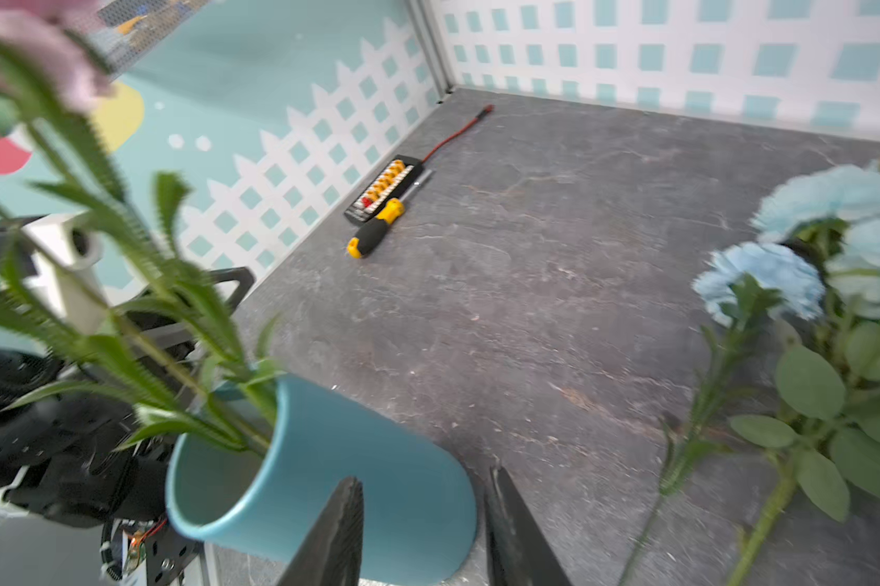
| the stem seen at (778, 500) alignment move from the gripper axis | 22 centimetres right, 11 centimetres down. |
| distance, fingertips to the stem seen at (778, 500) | 26 centimetres. |
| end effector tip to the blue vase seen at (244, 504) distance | 8 centimetres. |
